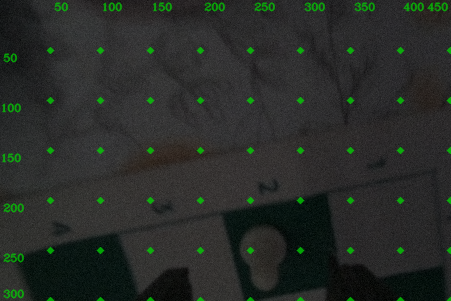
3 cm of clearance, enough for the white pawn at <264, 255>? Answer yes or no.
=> Yes
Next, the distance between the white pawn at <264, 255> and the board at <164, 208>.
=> Somewhere around 3.8 cm.
